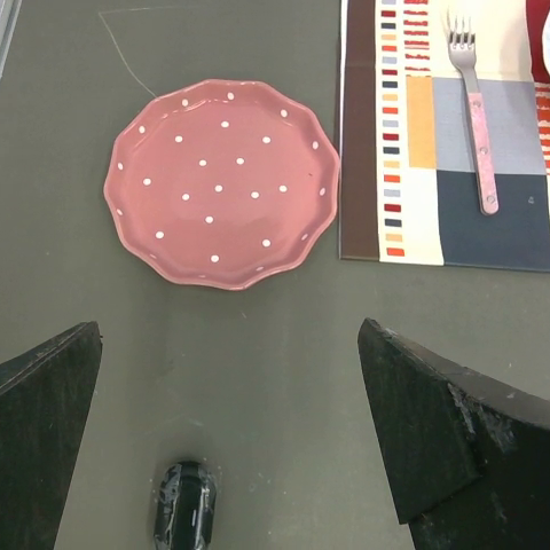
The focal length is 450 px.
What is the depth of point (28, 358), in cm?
11.1
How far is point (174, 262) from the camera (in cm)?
36.9
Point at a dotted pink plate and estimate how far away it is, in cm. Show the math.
Location: (224, 181)
Edge pixels: (106, 177), (337, 192)
Size in pixels = √((337 − 106)² + (192 − 177)²) = 231 px
Actual size ≈ 19.5 cm
Depth = focal length × actual size / size in pixels = 450 × 19.5 / 231 = 38.0 cm
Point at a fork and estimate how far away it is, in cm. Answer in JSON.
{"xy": [471, 110], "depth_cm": 39.6}
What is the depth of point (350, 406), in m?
0.338
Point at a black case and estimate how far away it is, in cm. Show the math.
Location: (185, 513)
Edge pixels: (157, 503), (214, 508)
Size in pixels = √((214 − 157)² + (508 − 503)²) = 57 px
Actual size ≈ 4.0 cm
Depth = focal length × actual size / size in pixels = 450 × 4.0 / 57 = 31.6 cm
